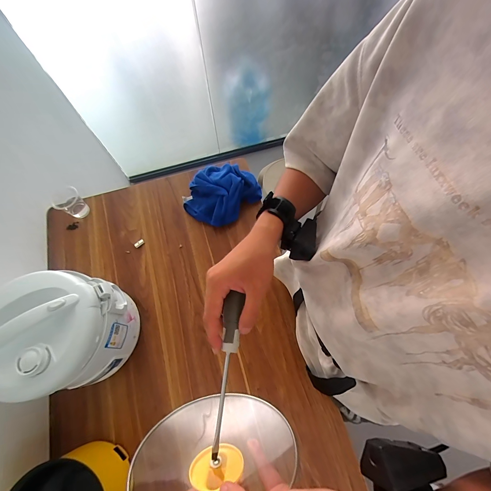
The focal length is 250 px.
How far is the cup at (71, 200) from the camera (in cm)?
72.5
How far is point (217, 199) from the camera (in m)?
0.69
